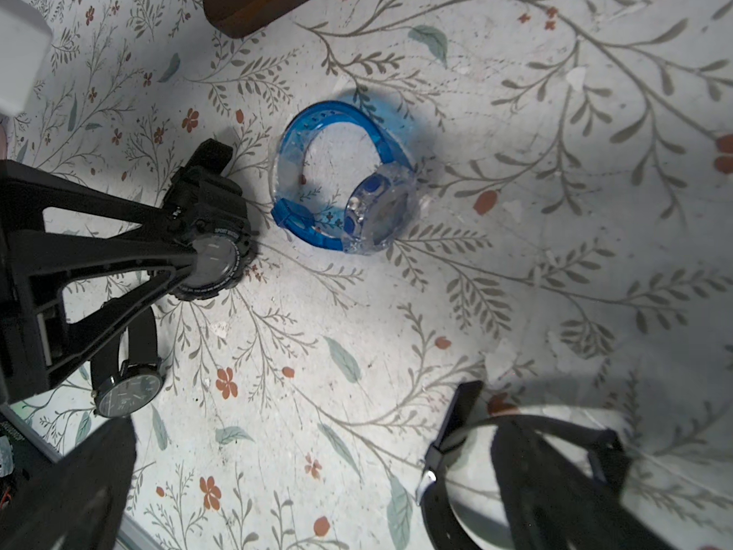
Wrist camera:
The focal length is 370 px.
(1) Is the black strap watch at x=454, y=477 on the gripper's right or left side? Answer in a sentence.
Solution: For alignment with the black strap watch at x=454, y=477, the direction of travel is right.
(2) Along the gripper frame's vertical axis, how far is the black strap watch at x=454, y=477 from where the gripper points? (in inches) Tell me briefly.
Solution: Move the gripper 3 in down.
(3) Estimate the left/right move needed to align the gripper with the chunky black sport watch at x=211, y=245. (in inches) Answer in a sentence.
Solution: Compared with the fingertips, the chunky black sport watch at x=211, y=245 sits off to the side by 2 in left.
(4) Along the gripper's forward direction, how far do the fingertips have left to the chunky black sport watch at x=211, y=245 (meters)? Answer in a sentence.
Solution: The along-axis distance from the fingertips to the chunky black sport watch at x=211, y=245 works out to 0.11 m.
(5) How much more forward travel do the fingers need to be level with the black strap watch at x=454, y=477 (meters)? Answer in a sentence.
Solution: Moving straight along its axis, the tool tip reaches the level of the black strap watch at x=454, y=477 after 0.04 m.
